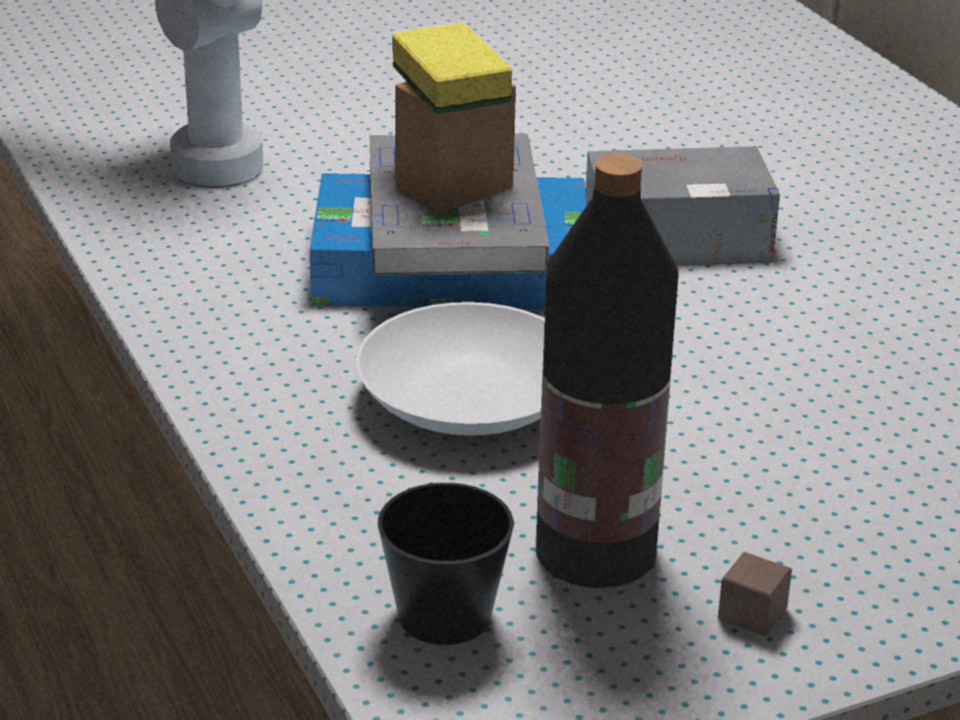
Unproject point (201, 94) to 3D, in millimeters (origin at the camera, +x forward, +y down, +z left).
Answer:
(1914, -249, 261)

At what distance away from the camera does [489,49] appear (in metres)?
1.714

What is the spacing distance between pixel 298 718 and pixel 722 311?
116.1cm

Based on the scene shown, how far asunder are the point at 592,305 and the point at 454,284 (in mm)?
443

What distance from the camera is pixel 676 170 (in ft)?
6.040

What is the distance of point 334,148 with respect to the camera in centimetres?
202.4

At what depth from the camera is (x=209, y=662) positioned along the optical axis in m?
2.798

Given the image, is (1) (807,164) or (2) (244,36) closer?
(1) (807,164)

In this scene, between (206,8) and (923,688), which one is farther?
(206,8)

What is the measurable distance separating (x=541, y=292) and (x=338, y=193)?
21.1cm

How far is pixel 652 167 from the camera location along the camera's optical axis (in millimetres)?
1845

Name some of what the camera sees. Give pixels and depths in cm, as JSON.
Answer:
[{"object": "cube", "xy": [754, 593], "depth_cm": 138.5}]

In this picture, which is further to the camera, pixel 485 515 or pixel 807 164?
pixel 807 164

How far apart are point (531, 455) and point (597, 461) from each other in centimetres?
19.9

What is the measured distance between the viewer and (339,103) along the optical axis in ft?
6.933

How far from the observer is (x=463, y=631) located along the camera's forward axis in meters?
1.380

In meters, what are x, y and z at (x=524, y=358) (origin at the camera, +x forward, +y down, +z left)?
(1.674, -0.001, -0.036)

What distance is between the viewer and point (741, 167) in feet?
6.064
